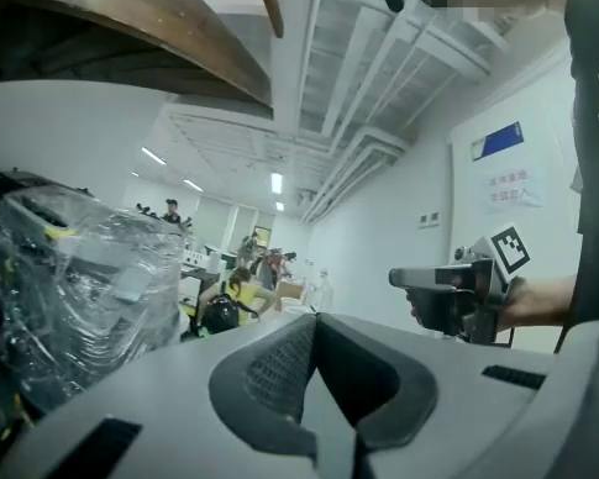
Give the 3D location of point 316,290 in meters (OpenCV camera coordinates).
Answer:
(0.312, 0.958, 3.419)

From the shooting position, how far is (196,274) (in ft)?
7.01

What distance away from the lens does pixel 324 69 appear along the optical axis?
124.5 cm

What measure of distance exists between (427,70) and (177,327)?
2320 mm

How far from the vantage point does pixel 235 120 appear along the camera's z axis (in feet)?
6.34

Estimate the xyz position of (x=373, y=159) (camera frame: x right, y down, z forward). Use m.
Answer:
(0.890, -0.958, 2.015)

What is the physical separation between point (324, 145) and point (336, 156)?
0.41m

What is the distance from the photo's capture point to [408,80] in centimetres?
93.2

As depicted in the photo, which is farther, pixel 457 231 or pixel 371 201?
pixel 371 201

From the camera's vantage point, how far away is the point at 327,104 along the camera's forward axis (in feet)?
5.47

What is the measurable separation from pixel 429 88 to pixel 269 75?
1.30 metres

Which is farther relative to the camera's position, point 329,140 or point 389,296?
point 329,140

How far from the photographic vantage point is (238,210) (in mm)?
4833

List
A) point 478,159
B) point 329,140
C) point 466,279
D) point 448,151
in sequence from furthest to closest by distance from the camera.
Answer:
point 329,140
point 448,151
point 478,159
point 466,279

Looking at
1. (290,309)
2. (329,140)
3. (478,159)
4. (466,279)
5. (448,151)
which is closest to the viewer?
(466,279)

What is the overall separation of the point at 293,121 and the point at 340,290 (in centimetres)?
226.6

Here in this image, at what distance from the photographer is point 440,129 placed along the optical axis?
41.63 inches

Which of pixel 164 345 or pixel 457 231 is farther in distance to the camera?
pixel 457 231

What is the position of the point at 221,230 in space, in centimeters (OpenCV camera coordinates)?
(-217.8, -23.7, 505.9)

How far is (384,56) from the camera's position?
74.3cm

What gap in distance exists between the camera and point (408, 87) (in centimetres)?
107.2

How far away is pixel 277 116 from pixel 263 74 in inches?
27.39

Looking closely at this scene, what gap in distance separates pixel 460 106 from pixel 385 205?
3.714 feet
